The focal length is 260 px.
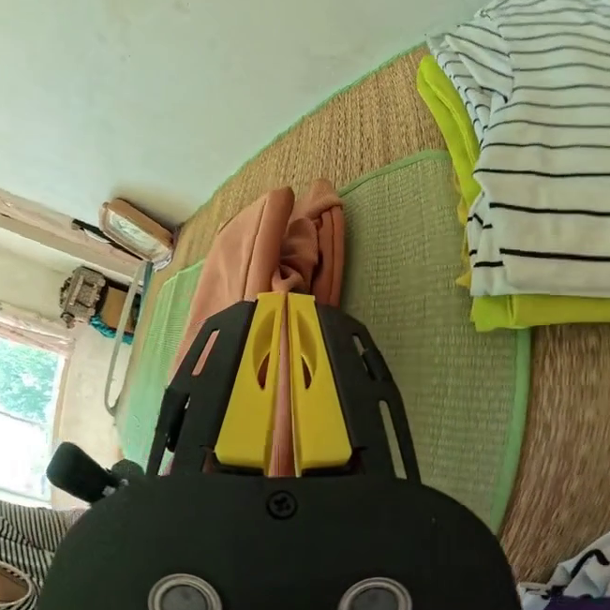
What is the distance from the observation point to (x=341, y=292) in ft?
0.946

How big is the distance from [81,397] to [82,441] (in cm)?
56.7

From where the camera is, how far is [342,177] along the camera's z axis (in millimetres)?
357

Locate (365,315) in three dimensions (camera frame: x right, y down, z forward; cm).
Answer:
(6.1, 1.0, 26.1)

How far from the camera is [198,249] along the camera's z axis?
754 mm

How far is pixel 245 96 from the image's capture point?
45.0cm

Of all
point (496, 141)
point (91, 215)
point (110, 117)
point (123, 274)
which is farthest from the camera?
point (123, 274)

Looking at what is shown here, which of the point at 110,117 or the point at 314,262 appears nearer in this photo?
the point at 314,262

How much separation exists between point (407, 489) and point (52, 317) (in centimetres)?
350.4

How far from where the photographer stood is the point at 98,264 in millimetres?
1824

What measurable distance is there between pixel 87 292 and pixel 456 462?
2.767 m

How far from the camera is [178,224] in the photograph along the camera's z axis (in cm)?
102.3

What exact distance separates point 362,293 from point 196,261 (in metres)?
0.614

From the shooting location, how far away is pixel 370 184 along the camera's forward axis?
0.303 meters

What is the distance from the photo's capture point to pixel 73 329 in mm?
2231

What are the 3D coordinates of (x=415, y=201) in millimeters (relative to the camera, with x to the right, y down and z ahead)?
(117, -106, 251)

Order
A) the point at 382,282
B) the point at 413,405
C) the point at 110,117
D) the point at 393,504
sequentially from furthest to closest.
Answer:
the point at 110,117 → the point at 382,282 → the point at 413,405 → the point at 393,504

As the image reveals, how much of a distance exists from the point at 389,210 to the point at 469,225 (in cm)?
13.2

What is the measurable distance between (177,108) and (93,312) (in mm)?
2283

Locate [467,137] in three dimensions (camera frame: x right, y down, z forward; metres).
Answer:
(0.132, -0.131, 0.162)

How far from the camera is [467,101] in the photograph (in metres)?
0.152

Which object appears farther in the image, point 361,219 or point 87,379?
point 87,379

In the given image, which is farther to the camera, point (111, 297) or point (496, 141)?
point (111, 297)
